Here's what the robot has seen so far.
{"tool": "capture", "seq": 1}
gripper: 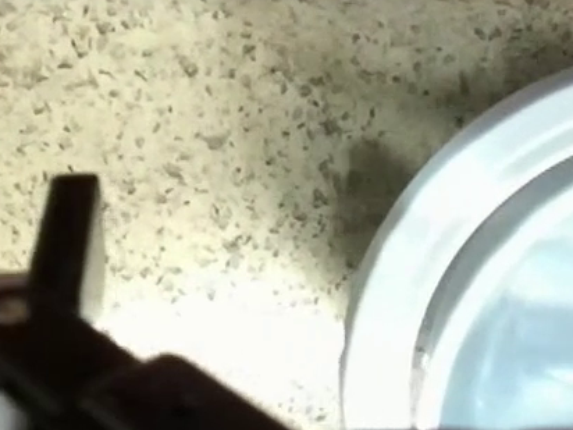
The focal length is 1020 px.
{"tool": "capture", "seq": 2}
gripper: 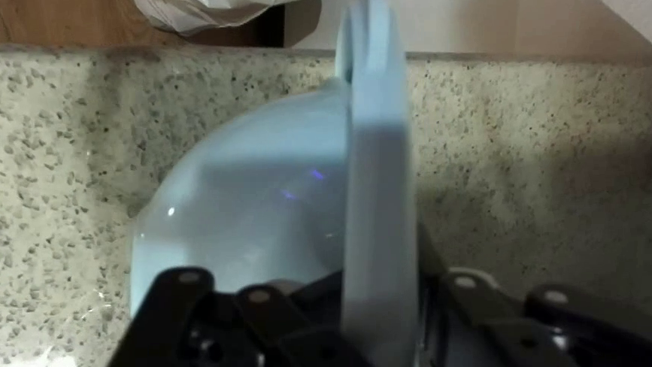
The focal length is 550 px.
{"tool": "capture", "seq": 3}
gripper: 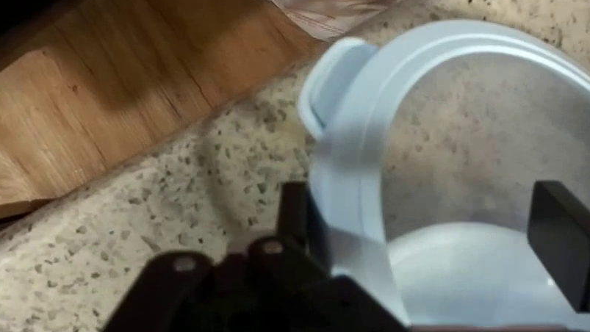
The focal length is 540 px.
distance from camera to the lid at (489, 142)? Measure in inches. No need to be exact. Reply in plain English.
Judging by eye, the lid at (489, 142) is 9in from the camera.
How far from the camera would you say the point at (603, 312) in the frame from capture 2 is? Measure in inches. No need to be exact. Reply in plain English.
From the lens, the point at (603, 312) in the frame from capture 2 is about 5in away.
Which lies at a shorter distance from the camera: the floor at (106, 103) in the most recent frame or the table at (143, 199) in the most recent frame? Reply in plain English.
Of the table at (143, 199) in the most recent frame and the floor at (106, 103) in the most recent frame, the one nearer the lens is the table.
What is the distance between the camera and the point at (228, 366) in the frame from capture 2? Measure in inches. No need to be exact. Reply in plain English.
The point at (228, 366) in the frame from capture 2 appears at a camera distance of 4in.
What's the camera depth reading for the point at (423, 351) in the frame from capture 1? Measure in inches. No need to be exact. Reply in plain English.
The point at (423, 351) in the frame from capture 1 sits 11in from the camera.
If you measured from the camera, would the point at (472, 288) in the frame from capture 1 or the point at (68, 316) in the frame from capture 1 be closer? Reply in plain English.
Of the point at (68, 316) in the frame from capture 1 and the point at (472, 288) in the frame from capture 1, the one nearer the lens is the point at (68, 316) in the frame from capture 1.
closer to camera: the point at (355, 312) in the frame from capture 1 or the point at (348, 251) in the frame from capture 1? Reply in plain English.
In the depth comparison of the point at (355, 312) in the frame from capture 1 and the point at (348, 251) in the frame from capture 1, the closer one is the point at (355, 312) in the frame from capture 1.
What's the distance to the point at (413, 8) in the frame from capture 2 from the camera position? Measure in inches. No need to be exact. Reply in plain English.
The point at (413, 8) in the frame from capture 2 appears at a camera distance of 31in.
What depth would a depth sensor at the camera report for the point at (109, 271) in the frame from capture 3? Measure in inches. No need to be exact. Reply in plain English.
Seen from the camera, the point at (109, 271) in the frame from capture 3 lies at a depth of 8in.
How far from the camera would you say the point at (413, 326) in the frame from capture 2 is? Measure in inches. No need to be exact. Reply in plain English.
The distance between the lens and the point at (413, 326) in the frame from capture 2 is 4in.
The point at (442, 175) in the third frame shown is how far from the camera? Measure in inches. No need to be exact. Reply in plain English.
The point at (442, 175) in the third frame shown sits 9in from the camera.
